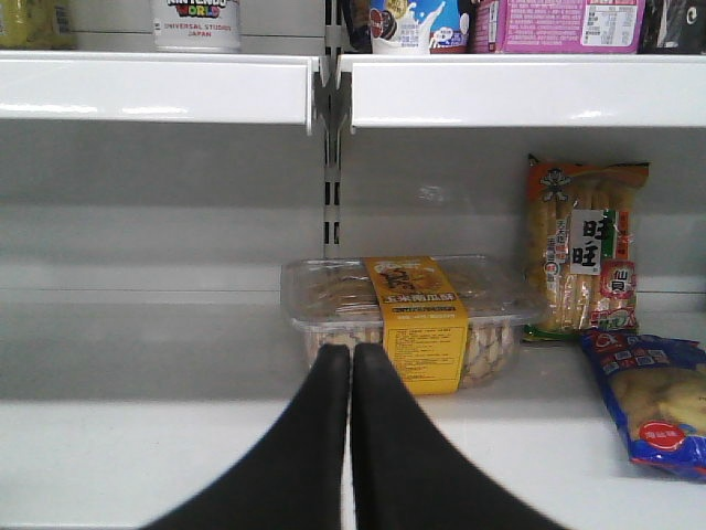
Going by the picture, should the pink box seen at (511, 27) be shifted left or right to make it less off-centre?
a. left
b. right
a.
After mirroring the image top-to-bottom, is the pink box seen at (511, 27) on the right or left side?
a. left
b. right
b.
